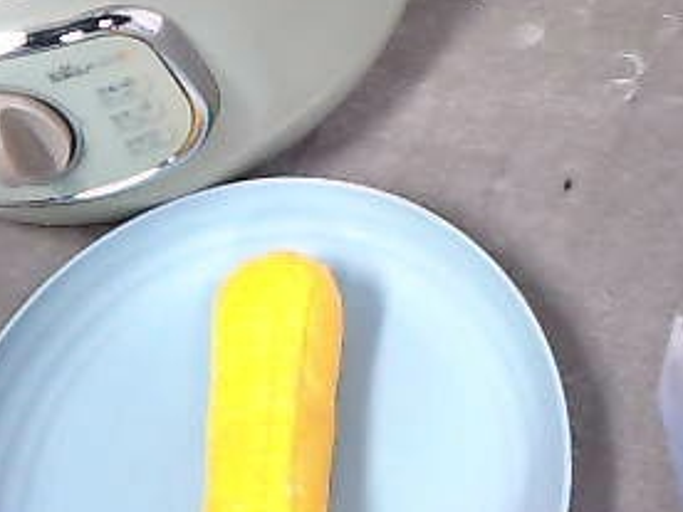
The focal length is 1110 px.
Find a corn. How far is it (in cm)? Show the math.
Location: (280, 315)
Edges: (208, 469), (329, 475)
Apparent size = √((329 - 208)² + (475 - 469)²) = 121 px
Real size ≈ 3.5 cm
Distance = focal length × real size / apparent size = 1110 × 3.5 / 121 = 32.1 cm
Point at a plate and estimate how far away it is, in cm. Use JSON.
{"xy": [73, 463], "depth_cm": 37.1}
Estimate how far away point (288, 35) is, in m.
0.372
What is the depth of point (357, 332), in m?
0.371
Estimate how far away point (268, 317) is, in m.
0.342
